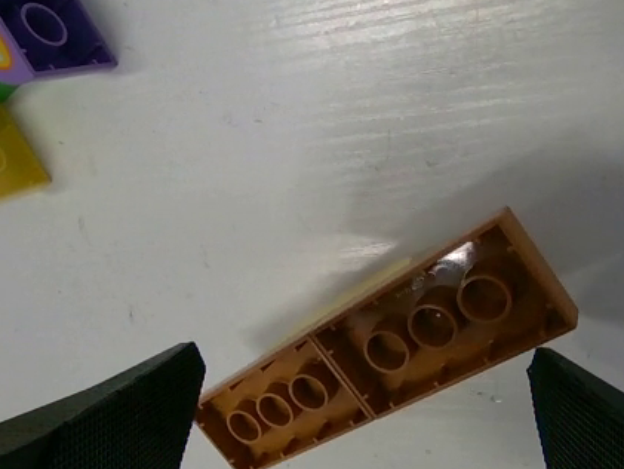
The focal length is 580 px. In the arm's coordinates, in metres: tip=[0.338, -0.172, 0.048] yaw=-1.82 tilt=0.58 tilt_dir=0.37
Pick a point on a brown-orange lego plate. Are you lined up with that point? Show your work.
Brown-orange lego plate: at (389, 346)
Spot straight below the gripper: (369, 348)
Offset right in the picture ≈ 0.004 m
Offset up in the picture ≈ -0.001 m
Picture right, in the arm's axes = (cos(yaw), sin(yaw)) = (cos(-1.82), sin(-1.82)) = (-0.247, -0.969)
Picture up, in the arm's axes = (-sin(yaw), cos(yaw)) = (0.969, -0.247)
Move = offset right × picture right + offset up × picture up = 0.004 × (-0.247, -0.969) + (-0.001) × (0.969, -0.247) = (-0.002, -0.004) m
Goal = tip + move = (0.338, -0.172) + (-0.002, -0.004) = (0.336, -0.176) m
Distance to move = √((-0.002)² + (-0.004)²) = 0.004 m
Lined up (within 0.02 m)? 0.004 < 0.02, so yes
